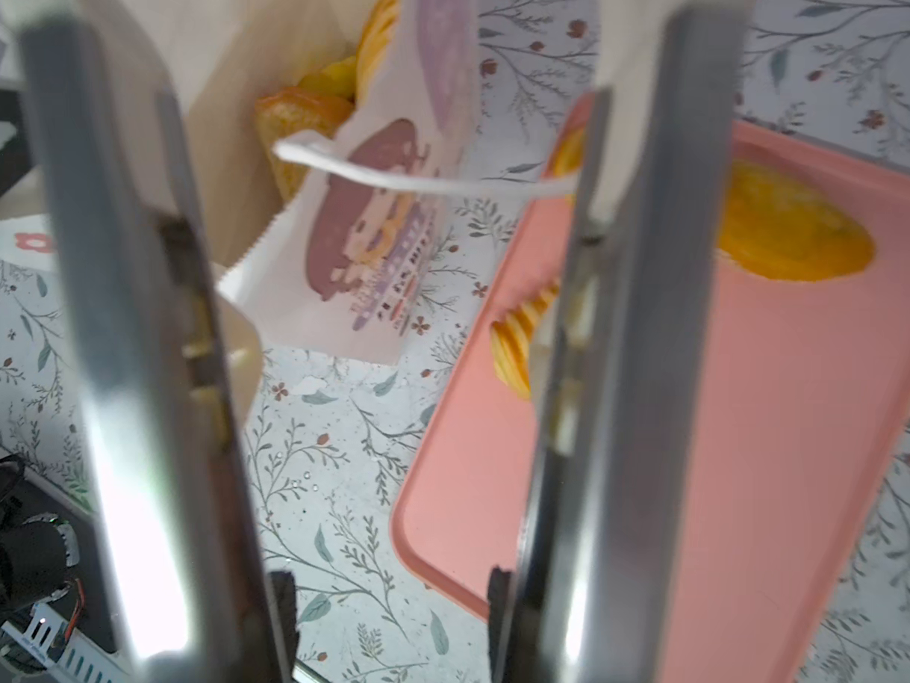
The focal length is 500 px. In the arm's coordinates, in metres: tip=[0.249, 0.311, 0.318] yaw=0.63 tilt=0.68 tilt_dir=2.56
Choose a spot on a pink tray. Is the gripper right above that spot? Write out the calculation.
Pink tray: at (818, 352)
Where the gripper would land: (496, 452)
Offset right in the image: about 0.215 m
Offset up in the image: about 0.065 m
Image right, in the arm's axes = (cos(yaw), sin(yaw)) = (cos(0.63), sin(0.63)) = (0.808, 0.589)
Image up, in the arm's axes = (-sin(yaw), cos(yaw)) = (-0.589, 0.808)
Move = offset right * image right + offset up * image up = 0.215 * (0.808, 0.589) + 0.065 * (-0.589, 0.808) = (0.135, 0.179) m
Target = tip + move = (0.249, 0.311) + (0.135, 0.179) = (0.384, 0.490) m
Distance to move = sqrt(0.135^2 + 0.179^2) = 0.224 m
Lined up (within 0.02 m)? 0.224 >= 0.02, so no
